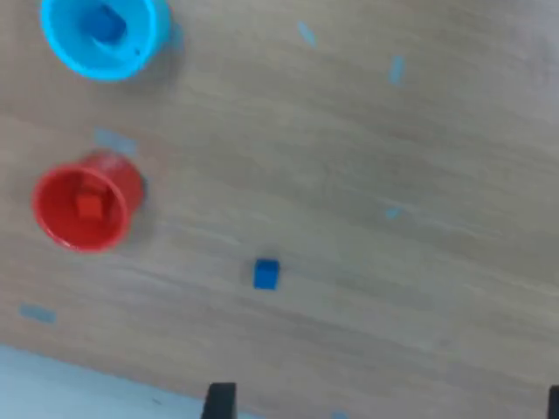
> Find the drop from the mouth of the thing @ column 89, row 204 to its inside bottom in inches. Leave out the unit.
2.6
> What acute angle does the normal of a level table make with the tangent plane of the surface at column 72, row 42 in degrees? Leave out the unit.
3
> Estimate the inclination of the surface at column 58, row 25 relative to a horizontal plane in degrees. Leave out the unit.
86
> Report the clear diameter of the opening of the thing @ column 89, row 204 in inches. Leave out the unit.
3.4
